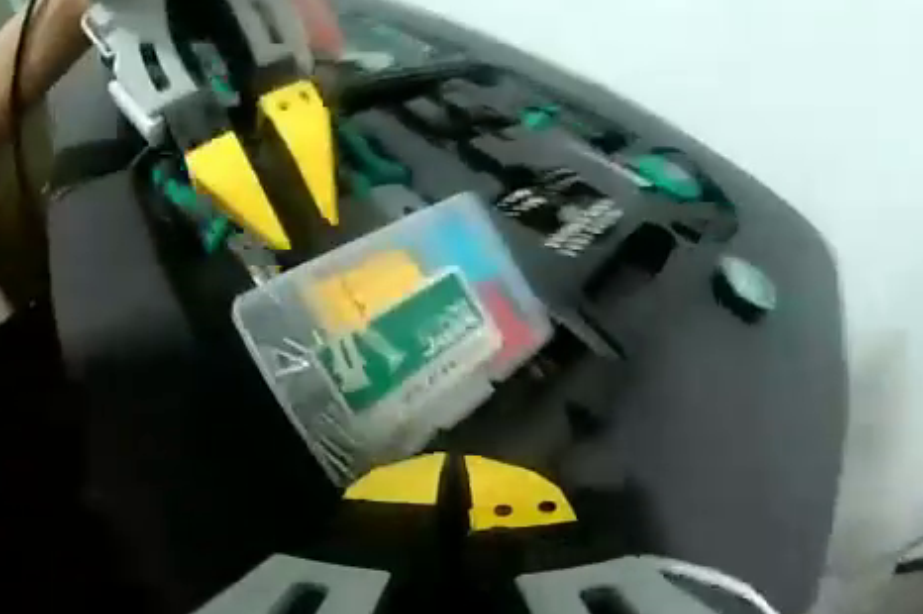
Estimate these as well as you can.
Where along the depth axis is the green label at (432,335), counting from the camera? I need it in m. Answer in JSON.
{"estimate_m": 0.148}
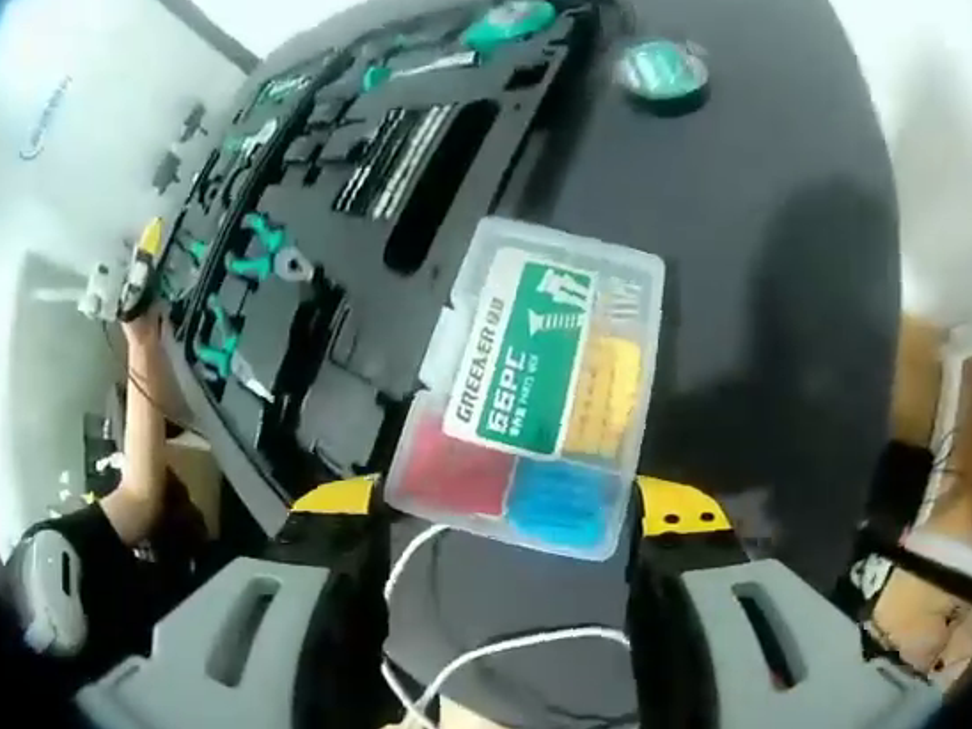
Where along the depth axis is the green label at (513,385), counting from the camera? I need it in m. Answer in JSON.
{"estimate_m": 0.103}
